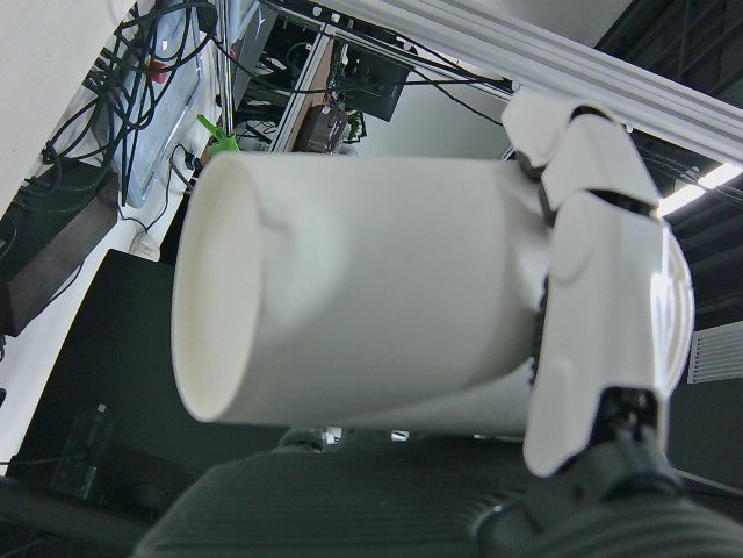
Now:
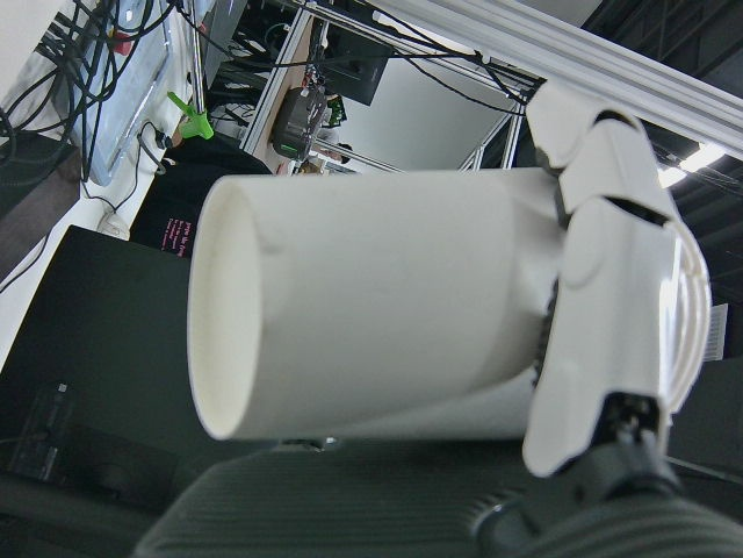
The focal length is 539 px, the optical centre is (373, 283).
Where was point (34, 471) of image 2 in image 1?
[73, 489]
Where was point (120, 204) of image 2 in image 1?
[151, 223]
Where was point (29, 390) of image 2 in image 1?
[69, 409]
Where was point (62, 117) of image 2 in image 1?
[100, 144]
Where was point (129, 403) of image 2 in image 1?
[165, 424]
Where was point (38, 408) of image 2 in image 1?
[78, 428]
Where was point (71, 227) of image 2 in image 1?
[110, 251]
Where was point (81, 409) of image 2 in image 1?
[119, 429]
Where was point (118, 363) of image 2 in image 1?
[155, 384]
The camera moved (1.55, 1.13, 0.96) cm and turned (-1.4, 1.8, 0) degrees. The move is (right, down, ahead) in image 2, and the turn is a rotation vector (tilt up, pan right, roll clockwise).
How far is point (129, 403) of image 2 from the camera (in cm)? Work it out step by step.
Match in image 1: (165, 424)
Lens distortion: small
With the camera's turn undone = (165, 424) rotated by (1.4, -1.8, 0) degrees = (147, 412)
Shift in x = 147 − 129 = 18 px
Pixels from centre = 147 − 373 = -226 px
Depth = (focal length × move right − pixels from centre × move ahead) ÷ shift = (539 × 1.55 − (-226) × 0.96) ÷ 18 = (835.45 − (-216.96)) ÷ 18 = 1052.41 ÷ 18 = 58.5 cm
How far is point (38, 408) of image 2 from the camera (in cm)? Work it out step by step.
Match in image 1: (78, 428)
Lens distortion: small
With the camera's turn undone = (78, 428) rotated by (1.4, -1.8, 0) degrees = (58, 416)
Shift in x = 58 − 38 = 20 px
Pixels from centre = 58 − 373 = -315 px
Depth = (focal length × move right − pixels from centre × move ahead) ÷ shift = (539 × 1.55 − (-315) × 0.96) ÷ 20 = (835.45 − (-302.4)) ÷ 20 = 1137.85 ÷ 20 = 56.9 cm
